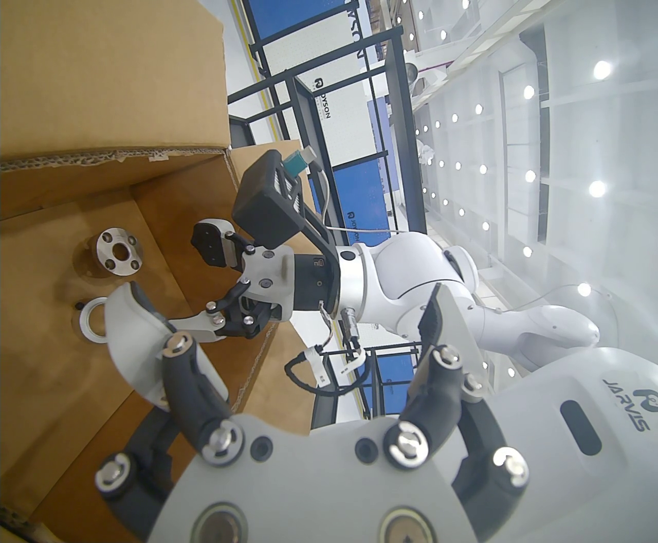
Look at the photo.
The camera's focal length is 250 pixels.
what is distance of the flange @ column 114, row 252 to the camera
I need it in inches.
~10.7 inches
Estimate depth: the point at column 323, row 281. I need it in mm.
~221 millimetres
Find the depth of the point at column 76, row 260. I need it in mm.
~243 millimetres
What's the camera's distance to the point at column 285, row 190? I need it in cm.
~14.2 centimetres
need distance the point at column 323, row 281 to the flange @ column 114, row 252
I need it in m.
~0.243 metres
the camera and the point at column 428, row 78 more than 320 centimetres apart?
Yes
